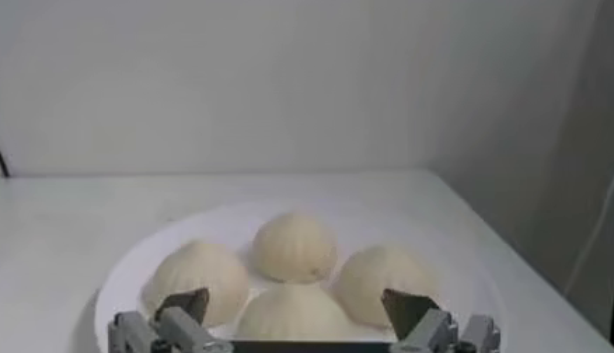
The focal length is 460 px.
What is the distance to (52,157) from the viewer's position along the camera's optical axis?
60.3cm

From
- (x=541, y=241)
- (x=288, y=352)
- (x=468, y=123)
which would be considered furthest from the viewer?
(x=541, y=241)

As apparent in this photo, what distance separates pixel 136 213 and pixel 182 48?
0.214m

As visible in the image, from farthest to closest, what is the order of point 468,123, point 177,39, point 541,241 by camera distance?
point 541,241 → point 468,123 → point 177,39

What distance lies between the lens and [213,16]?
0.559 metres

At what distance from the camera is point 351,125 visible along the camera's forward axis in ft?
2.059

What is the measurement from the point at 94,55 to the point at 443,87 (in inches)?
17.78

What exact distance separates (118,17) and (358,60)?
30.2 centimetres

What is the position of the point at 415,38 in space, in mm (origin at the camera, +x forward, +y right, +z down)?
(594, 136, -174)

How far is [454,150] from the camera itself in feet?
2.154

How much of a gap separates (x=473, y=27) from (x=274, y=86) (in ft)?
0.857

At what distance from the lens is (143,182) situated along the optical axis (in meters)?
0.627

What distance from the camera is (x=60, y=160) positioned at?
605 mm

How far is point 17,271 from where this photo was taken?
440mm

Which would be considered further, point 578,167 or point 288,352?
point 578,167

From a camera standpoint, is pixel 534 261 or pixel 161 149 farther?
pixel 534 261

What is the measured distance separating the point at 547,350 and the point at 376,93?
35.9 centimetres

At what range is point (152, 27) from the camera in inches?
21.94

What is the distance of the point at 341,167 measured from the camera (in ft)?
2.133

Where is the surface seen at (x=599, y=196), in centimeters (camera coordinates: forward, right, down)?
(70.7, 43.2, 3.1)

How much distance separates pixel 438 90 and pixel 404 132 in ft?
0.227

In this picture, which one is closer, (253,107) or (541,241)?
(253,107)

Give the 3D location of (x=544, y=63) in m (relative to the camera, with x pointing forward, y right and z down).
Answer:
(0.624, 0.309, -0.147)
